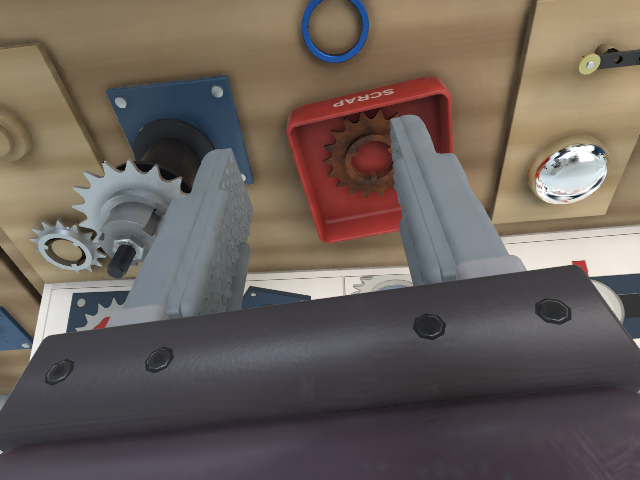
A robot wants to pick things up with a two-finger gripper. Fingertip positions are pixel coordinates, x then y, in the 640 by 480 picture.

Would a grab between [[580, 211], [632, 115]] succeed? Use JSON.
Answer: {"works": false, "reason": "slips"}

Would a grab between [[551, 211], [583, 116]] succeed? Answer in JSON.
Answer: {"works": true}

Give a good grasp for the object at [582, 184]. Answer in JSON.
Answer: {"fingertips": [[521, 199], [615, 134]]}

